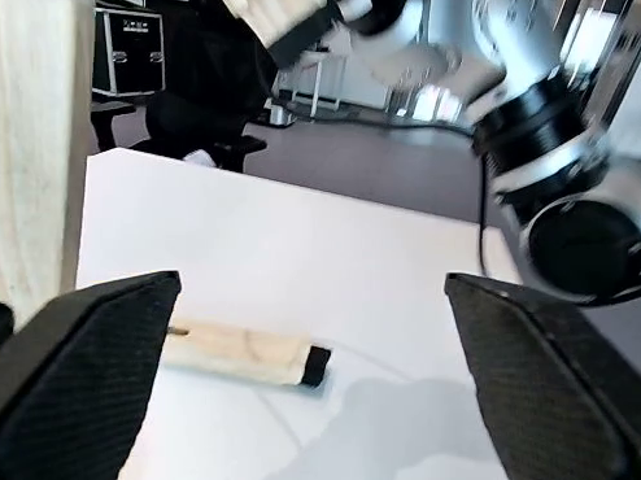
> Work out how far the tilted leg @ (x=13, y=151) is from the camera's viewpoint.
approximately 116 mm
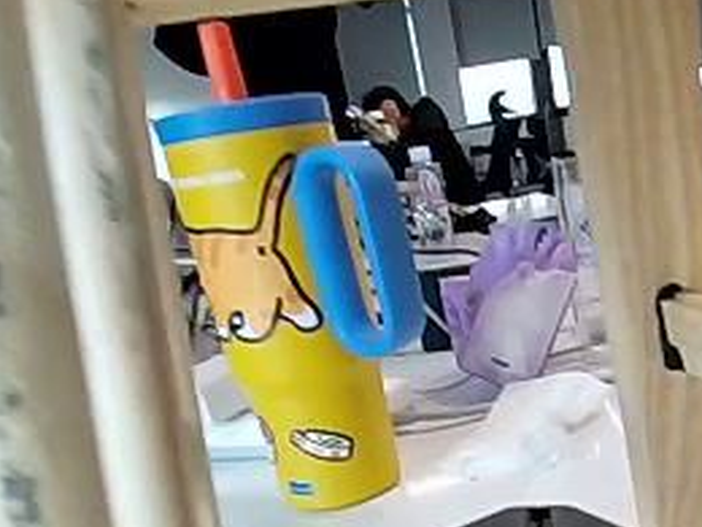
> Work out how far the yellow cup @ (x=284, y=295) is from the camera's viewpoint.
approximately 437 mm
